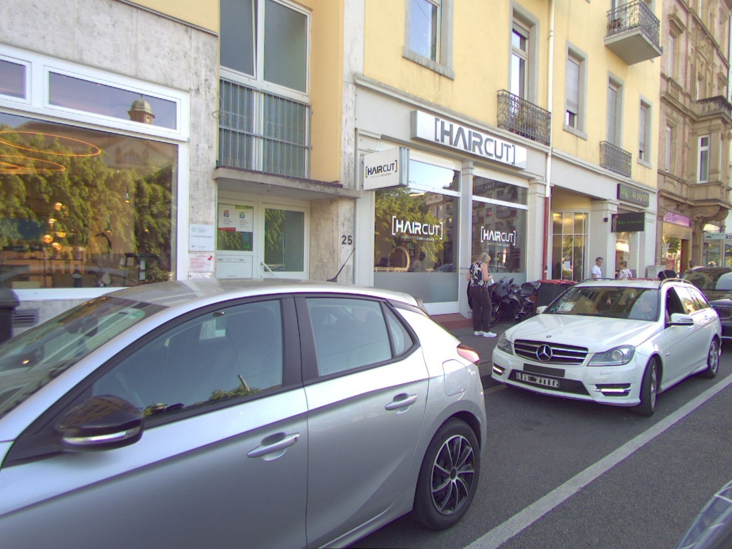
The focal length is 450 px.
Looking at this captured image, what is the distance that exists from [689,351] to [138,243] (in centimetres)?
851

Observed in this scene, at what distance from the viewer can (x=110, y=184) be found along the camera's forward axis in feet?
31.6

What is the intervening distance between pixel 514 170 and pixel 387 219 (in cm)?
508

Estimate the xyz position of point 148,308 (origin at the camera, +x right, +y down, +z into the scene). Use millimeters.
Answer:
(-924, 136, 1922)

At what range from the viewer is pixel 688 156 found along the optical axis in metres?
20.3

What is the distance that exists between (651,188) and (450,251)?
39.3ft

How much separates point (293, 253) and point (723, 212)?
22975 mm

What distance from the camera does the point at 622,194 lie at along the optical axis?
15821 millimetres

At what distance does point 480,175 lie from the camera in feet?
34.8

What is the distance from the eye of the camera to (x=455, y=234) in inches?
406

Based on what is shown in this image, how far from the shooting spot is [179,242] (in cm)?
597

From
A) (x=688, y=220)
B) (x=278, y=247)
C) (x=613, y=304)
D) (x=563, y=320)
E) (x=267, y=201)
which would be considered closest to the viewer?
(x=563, y=320)

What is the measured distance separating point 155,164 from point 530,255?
9.25m

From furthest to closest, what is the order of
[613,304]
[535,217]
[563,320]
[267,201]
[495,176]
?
[535,217], [495,176], [267,201], [613,304], [563,320]

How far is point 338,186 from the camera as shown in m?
7.38

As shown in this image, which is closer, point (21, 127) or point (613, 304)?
point (21, 127)

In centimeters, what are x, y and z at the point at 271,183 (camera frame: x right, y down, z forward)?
(-141, -132, 679)

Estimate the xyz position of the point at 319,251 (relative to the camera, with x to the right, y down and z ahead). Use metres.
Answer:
(-0.85, -0.40, 8.14)

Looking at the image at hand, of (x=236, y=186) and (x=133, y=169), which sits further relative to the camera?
(x=133, y=169)

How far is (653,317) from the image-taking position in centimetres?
535

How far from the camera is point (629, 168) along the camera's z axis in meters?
15.8

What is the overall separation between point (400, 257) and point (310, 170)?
8401 mm

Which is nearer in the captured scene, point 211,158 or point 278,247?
point 211,158
